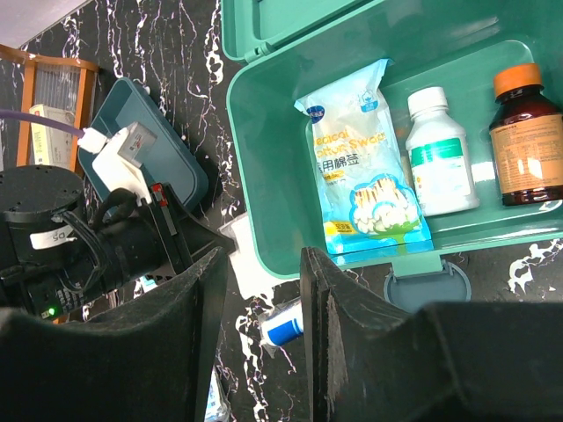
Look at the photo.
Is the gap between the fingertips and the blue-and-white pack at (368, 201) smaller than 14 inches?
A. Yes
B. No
A

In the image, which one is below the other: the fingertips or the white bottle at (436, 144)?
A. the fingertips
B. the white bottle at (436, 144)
A

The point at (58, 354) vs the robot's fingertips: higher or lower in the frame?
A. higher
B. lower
B

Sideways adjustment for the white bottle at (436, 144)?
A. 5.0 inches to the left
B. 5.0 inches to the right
B

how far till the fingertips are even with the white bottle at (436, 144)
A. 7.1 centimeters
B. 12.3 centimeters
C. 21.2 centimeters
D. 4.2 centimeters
B

